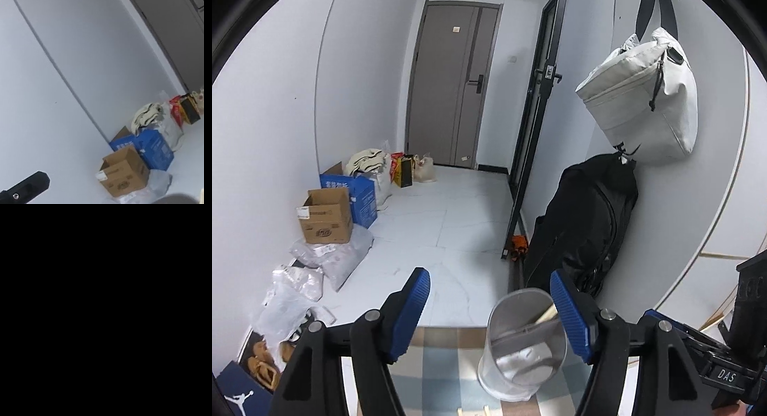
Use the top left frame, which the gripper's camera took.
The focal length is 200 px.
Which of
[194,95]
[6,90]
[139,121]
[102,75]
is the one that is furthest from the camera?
[194,95]

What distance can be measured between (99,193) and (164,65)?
177.4 centimetres

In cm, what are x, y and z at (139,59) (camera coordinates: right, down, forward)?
(37.3, -46.9, 215.8)

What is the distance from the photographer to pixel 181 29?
216.7cm

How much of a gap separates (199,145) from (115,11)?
1725 mm

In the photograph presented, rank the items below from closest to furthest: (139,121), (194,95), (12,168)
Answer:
(12,168) → (139,121) → (194,95)

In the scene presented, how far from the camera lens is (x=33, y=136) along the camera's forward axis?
1146 millimetres

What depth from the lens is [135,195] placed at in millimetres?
1099

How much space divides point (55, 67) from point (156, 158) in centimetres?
96.3

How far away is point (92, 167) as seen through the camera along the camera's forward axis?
1301 millimetres

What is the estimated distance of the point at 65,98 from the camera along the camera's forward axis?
139.4 cm

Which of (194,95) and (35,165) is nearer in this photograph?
(35,165)

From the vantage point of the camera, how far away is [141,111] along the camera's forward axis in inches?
61.52

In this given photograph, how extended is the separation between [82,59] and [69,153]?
2.498ft

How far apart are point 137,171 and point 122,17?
1803 mm

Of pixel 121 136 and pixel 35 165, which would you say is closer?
pixel 35 165

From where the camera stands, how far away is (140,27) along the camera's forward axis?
7.883 feet

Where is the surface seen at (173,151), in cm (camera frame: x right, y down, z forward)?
(56.7, 38.8, 151.2)

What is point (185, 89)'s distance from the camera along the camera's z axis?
2.429 m

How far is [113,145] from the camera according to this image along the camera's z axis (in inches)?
57.10

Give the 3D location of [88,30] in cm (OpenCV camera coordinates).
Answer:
(-15.6, -66.3, 181.1)

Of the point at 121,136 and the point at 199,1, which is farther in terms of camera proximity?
the point at 199,1

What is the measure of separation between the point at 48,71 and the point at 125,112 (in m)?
0.739
